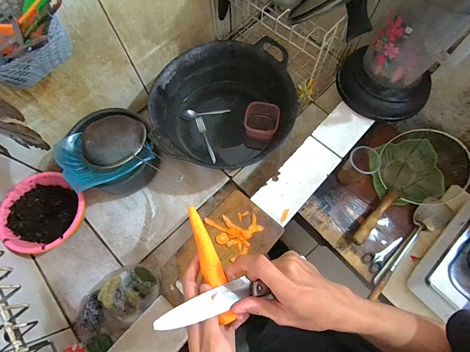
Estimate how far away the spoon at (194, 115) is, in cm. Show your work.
Opposite edges: (182, 112), (230, 112)
Real span across the line of sight ≈ 16.3 cm
Span in the image = 230 - 182 = 48 px
Focal length ≈ 250 px
Distance from the camera = focal length * real span / span in the image = 250 * 16.3 / 48 = 84.9 cm
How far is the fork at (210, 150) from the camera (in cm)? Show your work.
Opposite edges: (197, 116), (213, 164)
Real span across the line of sight ≈ 16.3 cm
Span in the image = sqrt((213 - 197)^2 + (164 - 116)^2) = 51 px
Distance from the camera = focal length * real span / span in the image = 250 * 16.3 / 51 = 79.9 cm
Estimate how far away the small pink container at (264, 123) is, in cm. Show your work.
Opposite edges: (261, 102), (261, 140)
Real span across the line of sight ≈ 12.0 cm
Span in the image = 140 - 102 = 38 px
Distance from the camera = focal length * real span / span in the image = 250 * 12.0 / 38 = 78.9 cm
